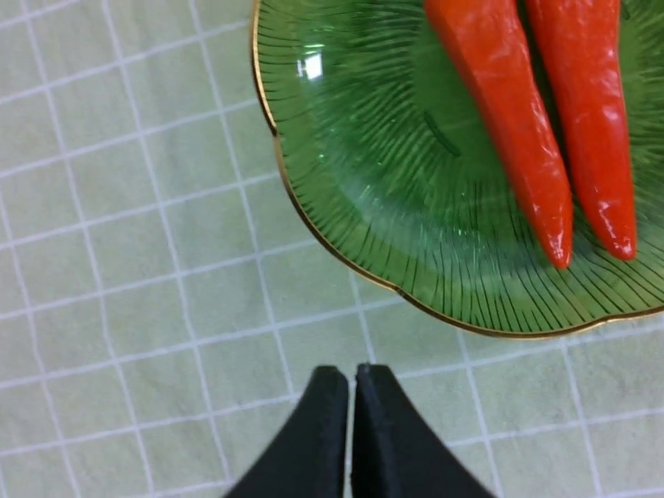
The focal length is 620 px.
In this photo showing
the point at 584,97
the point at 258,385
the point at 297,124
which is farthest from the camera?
the point at 258,385

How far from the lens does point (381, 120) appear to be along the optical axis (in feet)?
1.04

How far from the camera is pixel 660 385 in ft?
0.99

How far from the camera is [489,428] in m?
0.32

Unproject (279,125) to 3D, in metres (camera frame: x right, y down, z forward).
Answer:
(-0.025, -0.058, 0.293)

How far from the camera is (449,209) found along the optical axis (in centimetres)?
31.3

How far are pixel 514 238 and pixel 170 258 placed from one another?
18.4 cm

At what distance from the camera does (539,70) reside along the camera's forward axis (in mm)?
285

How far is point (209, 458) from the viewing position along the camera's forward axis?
0.35 m

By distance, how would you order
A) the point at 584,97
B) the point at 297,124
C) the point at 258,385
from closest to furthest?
the point at 584,97
the point at 297,124
the point at 258,385

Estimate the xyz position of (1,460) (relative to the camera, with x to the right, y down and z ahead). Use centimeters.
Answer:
(-19.7, 12.6, 37.5)

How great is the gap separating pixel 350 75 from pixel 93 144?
5.87 inches

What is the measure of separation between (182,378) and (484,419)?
16.5 centimetres

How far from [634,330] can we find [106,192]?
0.28 metres

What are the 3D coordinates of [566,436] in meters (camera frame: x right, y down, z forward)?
(0.117, 0.093, 0.311)

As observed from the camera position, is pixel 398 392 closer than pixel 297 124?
Yes

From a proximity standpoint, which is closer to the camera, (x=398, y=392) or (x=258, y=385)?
(x=398, y=392)

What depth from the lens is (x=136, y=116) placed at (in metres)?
0.34

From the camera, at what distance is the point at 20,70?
0.35m

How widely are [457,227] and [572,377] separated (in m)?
0.09

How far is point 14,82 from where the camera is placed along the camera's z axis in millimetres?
356

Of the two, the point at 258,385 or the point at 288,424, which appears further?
the point at 258,385
